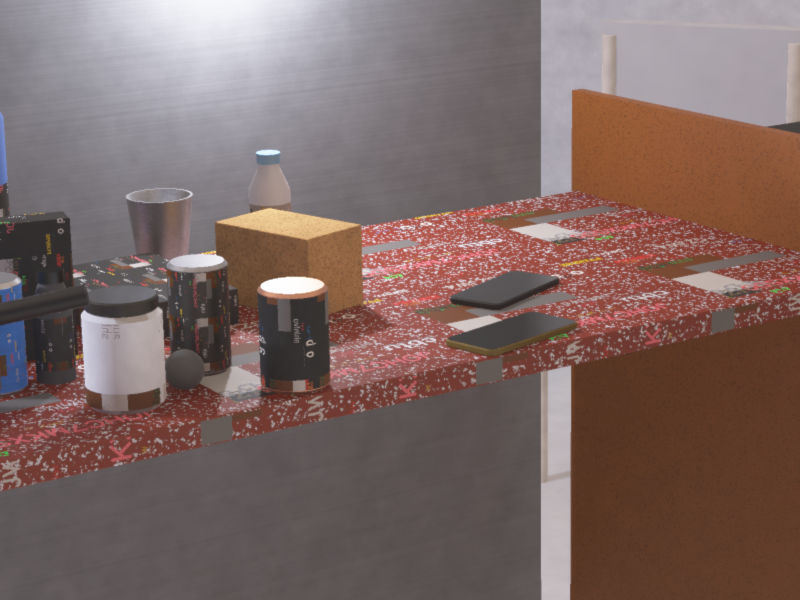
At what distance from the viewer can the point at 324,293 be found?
7.258 feet

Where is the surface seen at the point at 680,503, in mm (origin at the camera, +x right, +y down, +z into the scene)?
(406, 295, 3071)

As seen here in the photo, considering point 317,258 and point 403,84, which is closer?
point 317,258

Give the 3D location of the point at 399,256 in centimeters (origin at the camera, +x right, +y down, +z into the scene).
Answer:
(-0.1, -5.7, 279.1)

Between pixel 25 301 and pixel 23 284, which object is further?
pixel 23 284

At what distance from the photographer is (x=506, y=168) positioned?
322.3 cm

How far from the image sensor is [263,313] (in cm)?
221.1

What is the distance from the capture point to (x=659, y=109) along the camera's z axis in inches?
116.92

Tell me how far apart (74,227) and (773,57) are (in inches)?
69.55

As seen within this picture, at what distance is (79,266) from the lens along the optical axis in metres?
2.594

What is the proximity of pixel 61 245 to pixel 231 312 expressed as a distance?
238 mm

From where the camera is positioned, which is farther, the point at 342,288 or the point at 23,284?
the point at 342,288

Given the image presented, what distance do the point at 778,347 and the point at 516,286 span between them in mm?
445

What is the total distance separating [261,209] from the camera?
2673mm

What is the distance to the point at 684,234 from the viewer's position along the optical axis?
9.453 feet

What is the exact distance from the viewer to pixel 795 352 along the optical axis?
9.235 feet

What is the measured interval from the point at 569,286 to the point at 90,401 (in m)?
0.705
